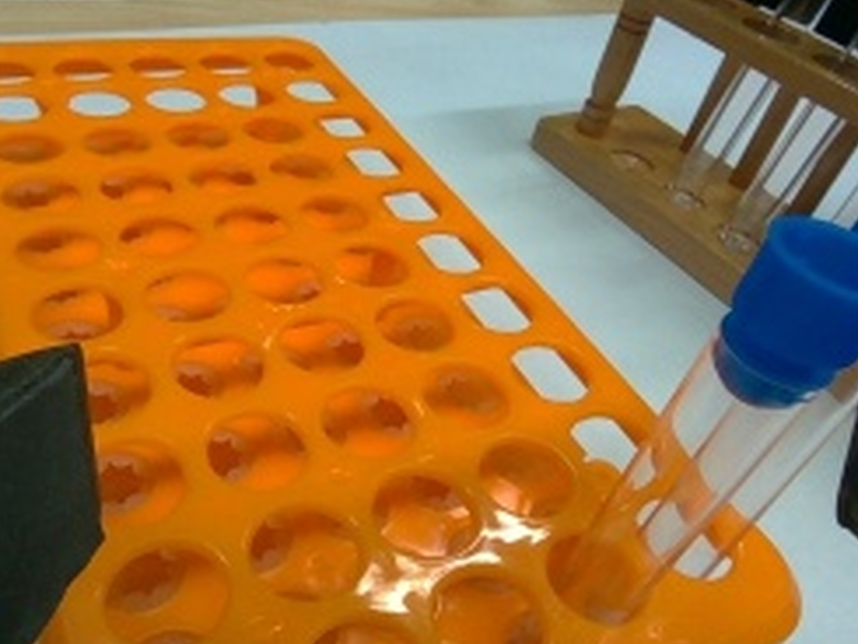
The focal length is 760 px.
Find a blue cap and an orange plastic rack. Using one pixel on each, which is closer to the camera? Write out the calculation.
Blue cap: at (824, 285), depth: about 8.0 cm
Orange plastic rack: at (362, 407), depth: about 15.5 cm
Comparison: 8.0 < 15.5
Answer: blue cap
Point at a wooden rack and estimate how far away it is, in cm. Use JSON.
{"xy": [614, 148], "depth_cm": 33.7}
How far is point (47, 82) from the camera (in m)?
0.225
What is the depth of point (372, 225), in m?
0.198
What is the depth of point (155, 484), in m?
0.133
